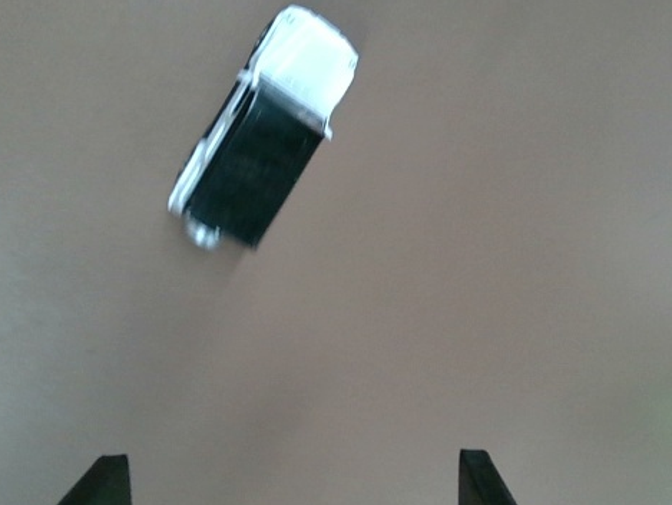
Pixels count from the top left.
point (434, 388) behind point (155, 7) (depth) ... 11.8 centimetres
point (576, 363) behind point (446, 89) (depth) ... 9.3 centimetres
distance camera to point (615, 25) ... 36.1 centimetres
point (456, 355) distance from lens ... 39.8 centimetres
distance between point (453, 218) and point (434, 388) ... 12.5 centimetres
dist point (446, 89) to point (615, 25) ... 12.7 centimetres
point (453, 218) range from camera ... 36.7 centimetres
